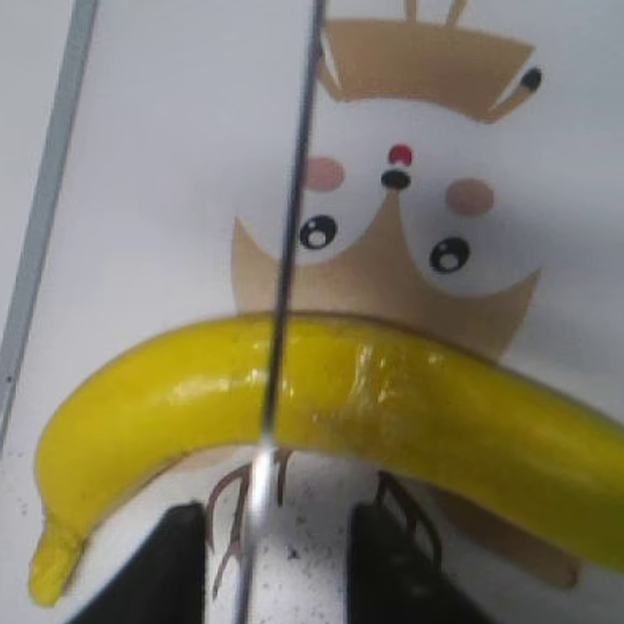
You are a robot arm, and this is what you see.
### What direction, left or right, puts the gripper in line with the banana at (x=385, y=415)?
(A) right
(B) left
(A)

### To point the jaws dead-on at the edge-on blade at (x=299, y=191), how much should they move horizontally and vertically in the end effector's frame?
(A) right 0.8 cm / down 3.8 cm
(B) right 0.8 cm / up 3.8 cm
(B)

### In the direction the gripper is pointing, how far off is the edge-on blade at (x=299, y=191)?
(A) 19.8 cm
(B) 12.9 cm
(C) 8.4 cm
(B)

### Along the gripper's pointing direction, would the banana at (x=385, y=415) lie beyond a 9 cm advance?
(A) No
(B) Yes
(A)

